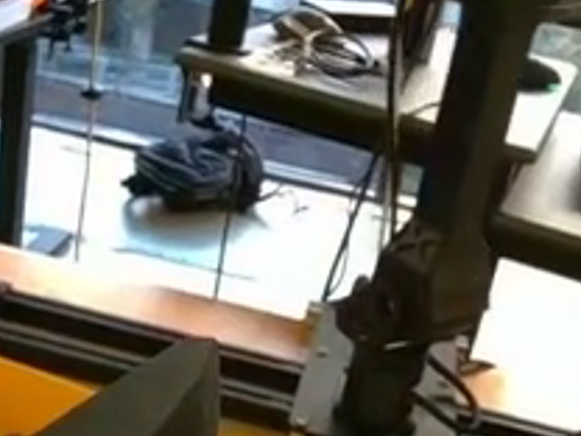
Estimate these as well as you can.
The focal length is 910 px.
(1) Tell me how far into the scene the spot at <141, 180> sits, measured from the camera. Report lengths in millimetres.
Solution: The spot at <141, 180> sits about 3324 mm away.
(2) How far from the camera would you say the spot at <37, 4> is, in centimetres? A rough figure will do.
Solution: About 222 cm.
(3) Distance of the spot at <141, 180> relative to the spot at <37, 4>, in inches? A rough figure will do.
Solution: I get 46 in.
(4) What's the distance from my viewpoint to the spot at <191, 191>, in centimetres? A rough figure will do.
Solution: Roughly 326 cm.
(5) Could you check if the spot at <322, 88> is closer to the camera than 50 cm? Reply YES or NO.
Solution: NO
